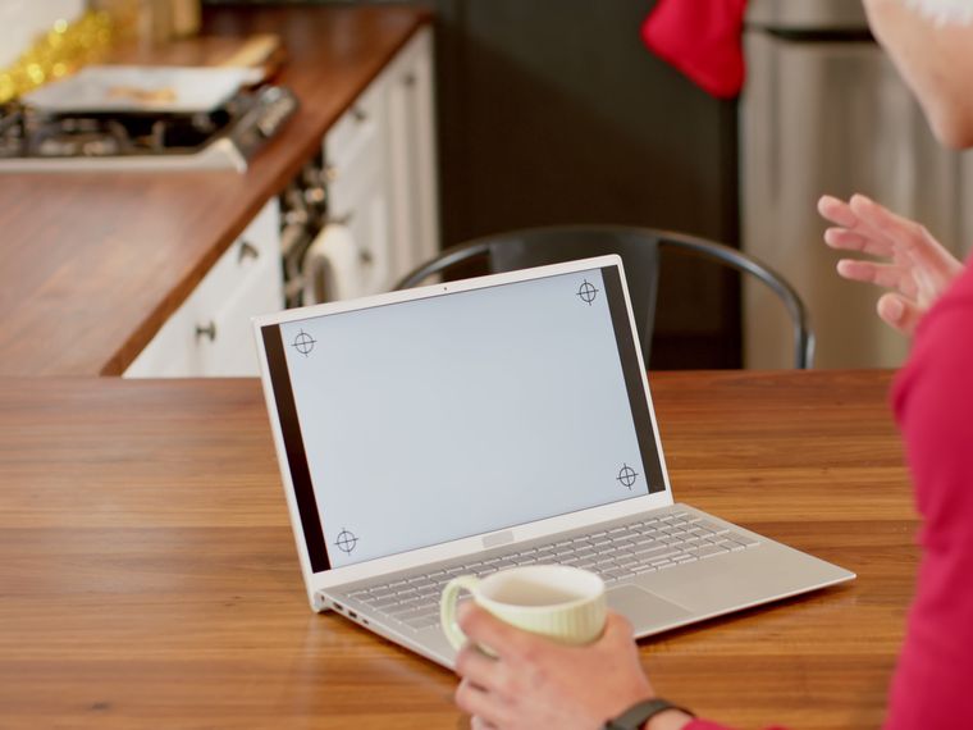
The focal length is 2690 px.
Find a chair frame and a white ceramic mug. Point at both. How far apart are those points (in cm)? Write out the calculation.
Chair frame: pixel (663, 238), depth ≈ 308.9 cm
White ceramic mug: pixel (533, 602), depth ≈ 195.4 cm
Difference across the image ≈ 32.8 cm
Depth difference = 308.9 - 195.4 = 113.5 cm
Total distance = √(difference across the image² + depth difference²) = √(32.8² + 113.5²) = 118.1 cm
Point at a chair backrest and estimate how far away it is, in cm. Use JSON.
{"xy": [633, 255], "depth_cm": 308.0}
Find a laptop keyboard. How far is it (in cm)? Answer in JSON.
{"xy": [566, 551], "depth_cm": 219.5}
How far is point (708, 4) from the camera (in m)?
4.45
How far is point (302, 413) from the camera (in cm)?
215.5
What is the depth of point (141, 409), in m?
2.52
